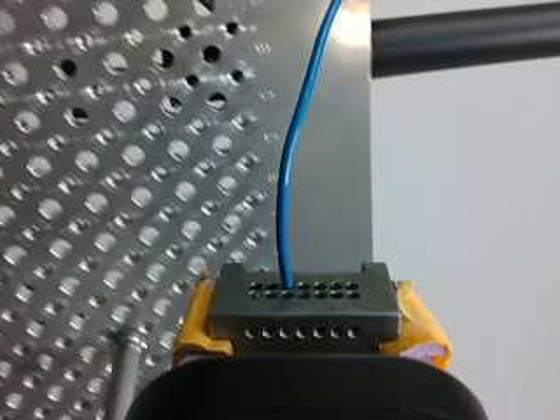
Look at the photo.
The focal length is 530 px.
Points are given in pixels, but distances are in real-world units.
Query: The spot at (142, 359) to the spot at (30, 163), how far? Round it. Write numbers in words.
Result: eleven centimetres
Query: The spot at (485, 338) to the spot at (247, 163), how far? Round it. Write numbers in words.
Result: twenty-two centimetres
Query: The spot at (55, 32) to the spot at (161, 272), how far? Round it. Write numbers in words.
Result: twelve centimetres
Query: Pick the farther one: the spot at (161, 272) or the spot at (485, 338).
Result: the spot at (485, 338)
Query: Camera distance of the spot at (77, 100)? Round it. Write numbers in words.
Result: twenty-three centimetres
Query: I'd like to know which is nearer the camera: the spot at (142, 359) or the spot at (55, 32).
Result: the spot at (55, 32)
